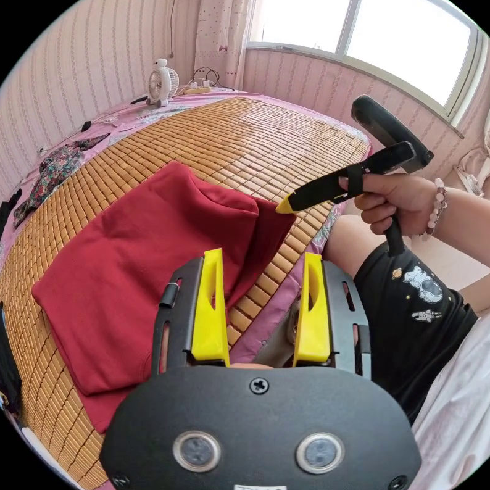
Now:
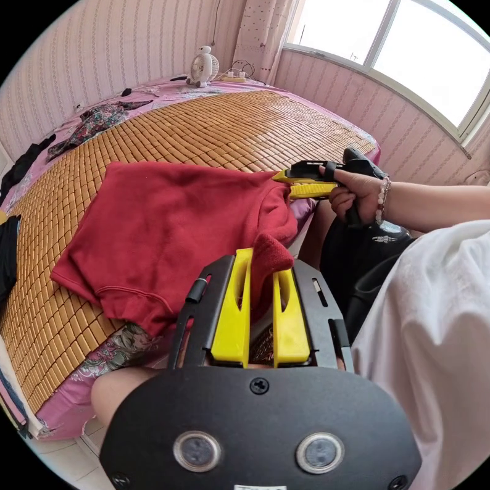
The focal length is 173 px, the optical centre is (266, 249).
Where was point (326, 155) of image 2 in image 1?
[321, 172]
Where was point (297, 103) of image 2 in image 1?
[272, 106]
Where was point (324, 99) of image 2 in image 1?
[299, 96]
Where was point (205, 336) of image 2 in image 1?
on the gripper
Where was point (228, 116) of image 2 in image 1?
[194, 140]
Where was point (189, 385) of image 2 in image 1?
on the gripper
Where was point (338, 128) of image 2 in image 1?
[325, 130]
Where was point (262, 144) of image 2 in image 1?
[241, 174]
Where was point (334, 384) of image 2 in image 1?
on the gripper
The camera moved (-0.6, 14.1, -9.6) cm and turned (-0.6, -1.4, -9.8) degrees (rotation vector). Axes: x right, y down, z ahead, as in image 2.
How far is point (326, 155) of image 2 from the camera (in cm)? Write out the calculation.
Same point in image 1: (321, 172)
Lens distortion: too large to triangulate
Estimated depth ≈ 53.6 cm
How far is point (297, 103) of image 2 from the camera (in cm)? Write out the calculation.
Same point in image 1: (272, 106)
Lens distortion: too large to triangulate
Estimated depth ≈ 83.1 cm
